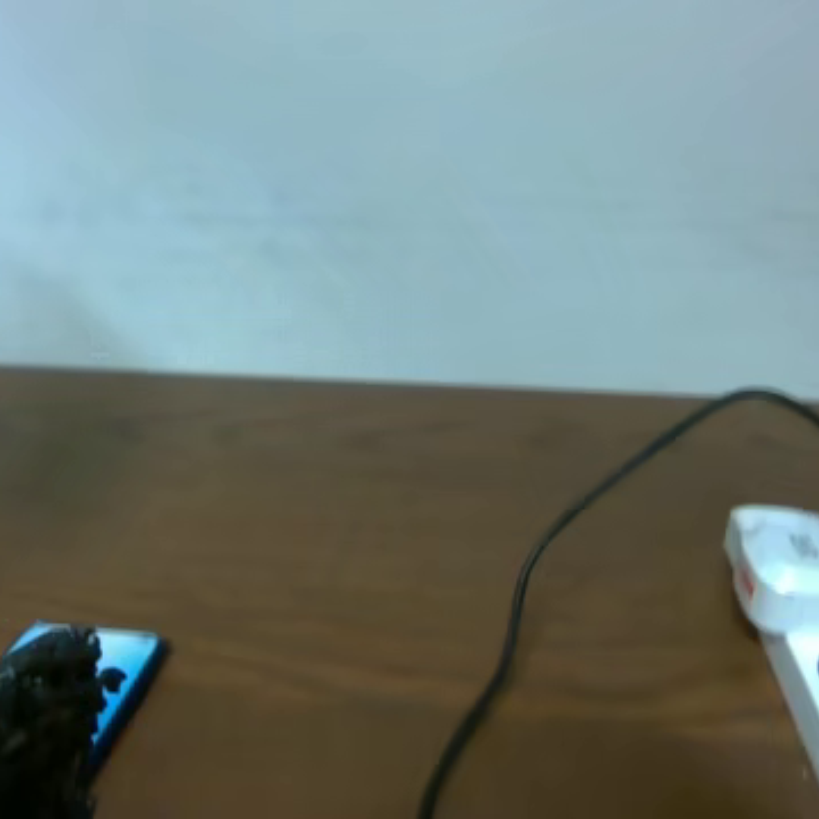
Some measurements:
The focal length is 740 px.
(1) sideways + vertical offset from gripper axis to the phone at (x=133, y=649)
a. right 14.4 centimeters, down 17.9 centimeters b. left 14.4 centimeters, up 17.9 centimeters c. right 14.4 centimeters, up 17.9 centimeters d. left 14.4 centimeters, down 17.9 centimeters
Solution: d
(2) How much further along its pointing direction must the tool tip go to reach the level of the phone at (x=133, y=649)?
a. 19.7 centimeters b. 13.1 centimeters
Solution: a
